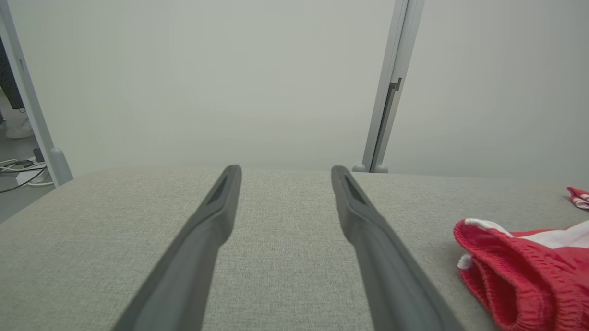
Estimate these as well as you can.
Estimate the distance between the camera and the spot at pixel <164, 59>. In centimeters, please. 61.3 cm
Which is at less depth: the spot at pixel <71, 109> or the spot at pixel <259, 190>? the spot at pixel <259, 190>
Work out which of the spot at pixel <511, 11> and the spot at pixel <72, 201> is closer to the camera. the spot at pixel <72, 201>
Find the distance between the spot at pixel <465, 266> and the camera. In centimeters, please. 23.4 cm
